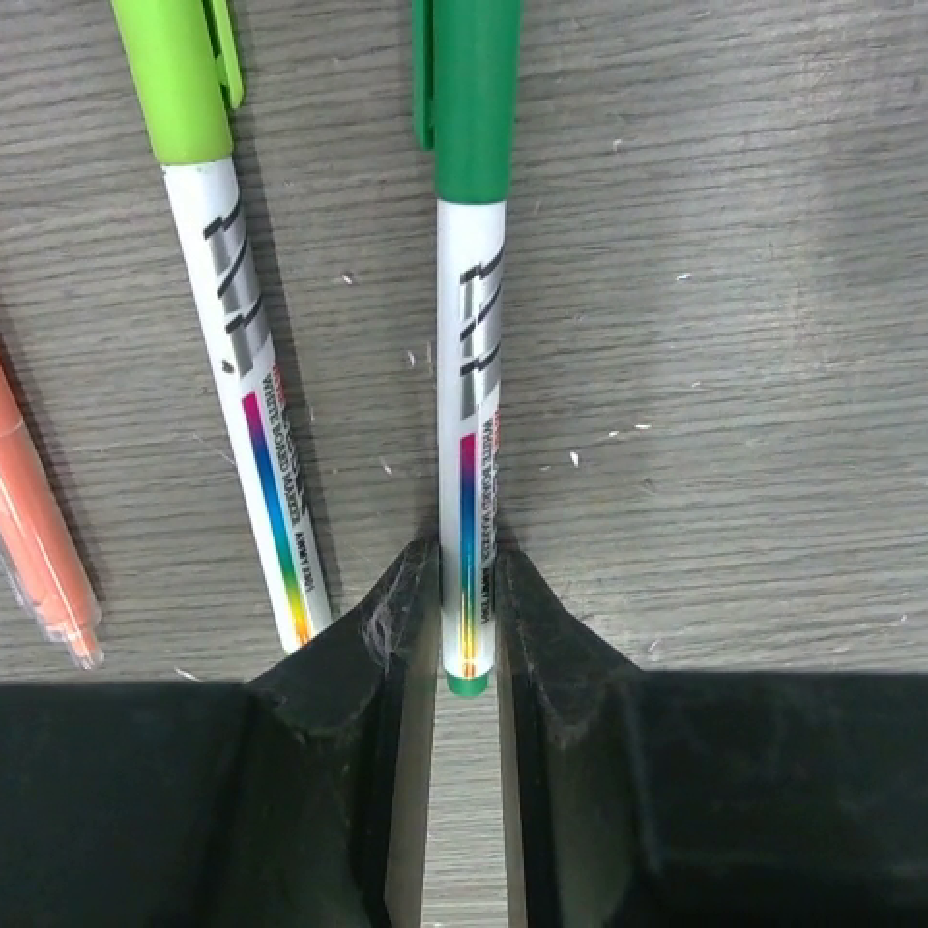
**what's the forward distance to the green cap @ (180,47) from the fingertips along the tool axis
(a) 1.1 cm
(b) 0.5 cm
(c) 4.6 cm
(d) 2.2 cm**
(d) 2.2 cm

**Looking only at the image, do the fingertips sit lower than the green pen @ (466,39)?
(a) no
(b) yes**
(b) yes

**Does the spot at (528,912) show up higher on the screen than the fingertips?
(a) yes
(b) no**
(b) no

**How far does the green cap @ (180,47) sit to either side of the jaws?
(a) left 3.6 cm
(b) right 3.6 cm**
(a) left 3.6 cm

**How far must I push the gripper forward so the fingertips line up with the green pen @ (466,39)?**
1.8 cm

